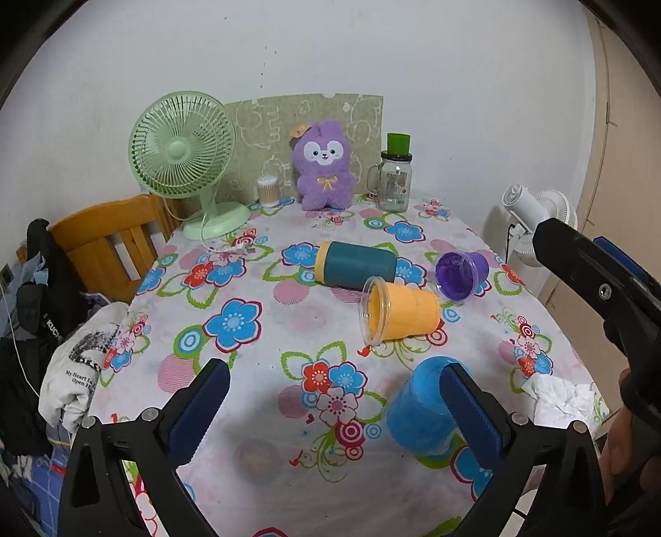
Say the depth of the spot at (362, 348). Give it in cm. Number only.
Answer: 28.9
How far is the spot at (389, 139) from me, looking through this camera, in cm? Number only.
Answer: 47.9
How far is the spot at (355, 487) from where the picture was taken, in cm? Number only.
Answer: 17.0
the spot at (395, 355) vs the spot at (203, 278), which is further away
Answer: spot at (203, 278)
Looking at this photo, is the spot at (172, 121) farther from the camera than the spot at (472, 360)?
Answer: yes
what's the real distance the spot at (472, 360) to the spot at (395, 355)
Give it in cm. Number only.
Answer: 9.8
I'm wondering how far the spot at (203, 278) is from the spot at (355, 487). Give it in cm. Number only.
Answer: 38.3
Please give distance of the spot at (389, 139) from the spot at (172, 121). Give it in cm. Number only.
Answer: 44.2
